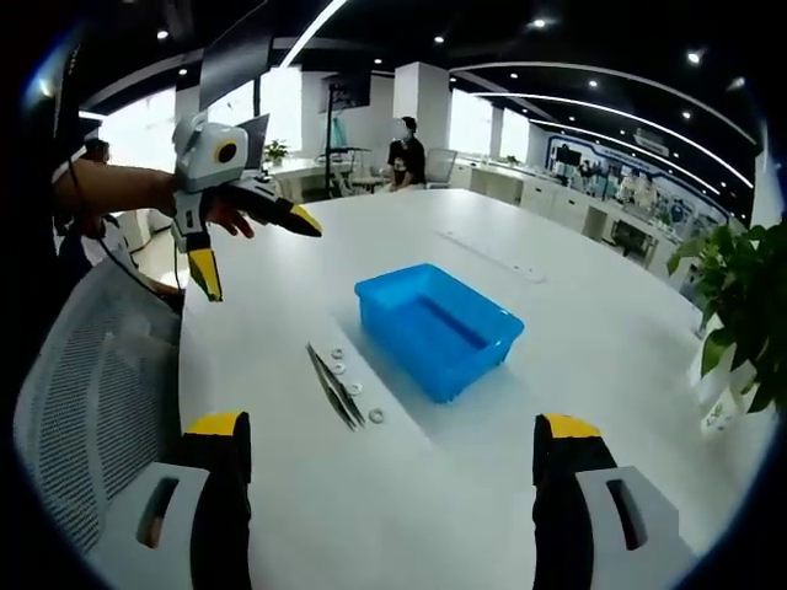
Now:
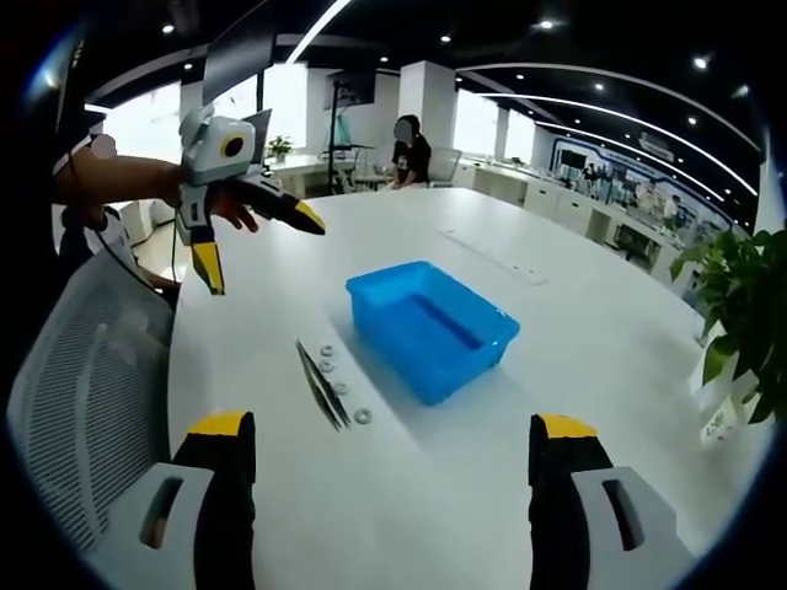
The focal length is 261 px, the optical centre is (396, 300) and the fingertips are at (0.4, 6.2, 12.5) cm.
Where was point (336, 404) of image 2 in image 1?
[350, 404]
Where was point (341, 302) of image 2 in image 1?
[346, 306]
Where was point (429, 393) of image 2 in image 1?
[439, 393]
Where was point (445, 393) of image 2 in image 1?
[455, 392]
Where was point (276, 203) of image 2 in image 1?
[271, 208]
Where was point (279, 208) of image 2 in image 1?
[275, 213]
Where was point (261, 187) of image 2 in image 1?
[256, 192]
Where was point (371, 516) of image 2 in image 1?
[376, 517]
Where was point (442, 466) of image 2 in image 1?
[453, 462]
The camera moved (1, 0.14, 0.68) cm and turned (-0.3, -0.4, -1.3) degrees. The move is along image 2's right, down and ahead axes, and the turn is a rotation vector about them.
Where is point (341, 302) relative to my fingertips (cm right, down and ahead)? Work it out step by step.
In image 1: (346, 306)
Lens distortion: small
Without the rotation = (346, 306) rotated by (0.3, 0.4, 1.3) degrees = (348, 304)
Shift in x = 348 - 341 = 7 px, too small to triangulate
Depth by eye ≈ 34.9 cm
Right of the camera = (x - centre x) × depth / focal length = (341 - 396) × 34.9 / 261 = -7.4 cm
Down from the camera = (y - centre y) × depth / focal length = (302 - 300) × 34.9 / 261 = 0.3 cm
Offset = (right, down, depth) - fingertips = (-7.4, 0.3, 34.9) - (0.4, 6.2, 12.5) = (-7.8, -5.9, 22.4) cm
If I closed now, would that point be between the fingertips? no
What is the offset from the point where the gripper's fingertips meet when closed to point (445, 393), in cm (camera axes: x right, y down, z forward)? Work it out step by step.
In image 1: (455, 392)
Lens distortion: small
Without the rotation = (455, 392) rotated by (0.3, 0.4, 1.3) degrees = (455, 392)
Shift in x = 455 - 445 = 10 px
Pixels from centre = 455 - 396 = 59 px
Depth = (focal length × move right - pixels from centre × move ahead) / shift = (261 × 1 - 59 × 0.68) / 10 = (261 - 40.12) / 10 = 220.88 / 10 = 22.1 cm
Right of the camera ≈ 4.5 cm
Down from the camera ≈ 8.4 cm
Offset = (right, down, depth) - fingertips = (4.5, 8.4, 22.1) - (0.4, 6.2, 12.5) = (4.1, 2.2, 9.6) cm
If I closed now, would that point be between the fingertips? no
